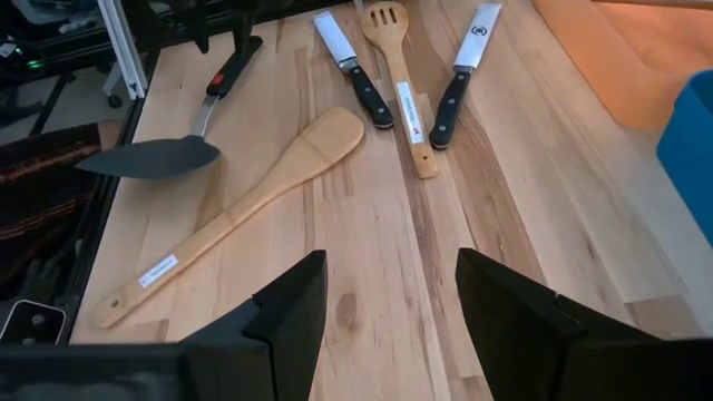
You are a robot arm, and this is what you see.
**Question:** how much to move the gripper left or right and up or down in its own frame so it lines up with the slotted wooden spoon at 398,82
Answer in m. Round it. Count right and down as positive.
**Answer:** [0.03, -0.04]

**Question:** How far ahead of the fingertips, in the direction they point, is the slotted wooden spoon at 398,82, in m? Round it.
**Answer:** 0.33

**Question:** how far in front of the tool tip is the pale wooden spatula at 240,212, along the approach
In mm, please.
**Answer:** 231

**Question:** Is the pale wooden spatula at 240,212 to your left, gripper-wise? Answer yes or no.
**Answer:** yes

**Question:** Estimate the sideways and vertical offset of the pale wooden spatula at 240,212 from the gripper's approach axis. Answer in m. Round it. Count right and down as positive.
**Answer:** [-0.13, 0.08]

